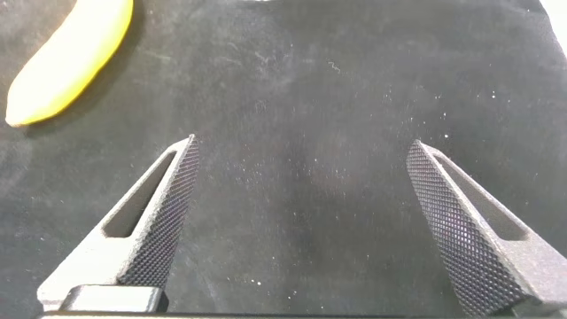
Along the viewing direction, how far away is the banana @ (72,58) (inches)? roughly 8.5 inches
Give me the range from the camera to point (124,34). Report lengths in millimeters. roughly 252 millimeters
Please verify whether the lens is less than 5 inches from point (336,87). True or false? false
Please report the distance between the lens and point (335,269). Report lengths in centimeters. roughly 17.9 centimeters
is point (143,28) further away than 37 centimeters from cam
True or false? false
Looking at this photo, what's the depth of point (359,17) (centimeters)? roughly 26.0 centimeters
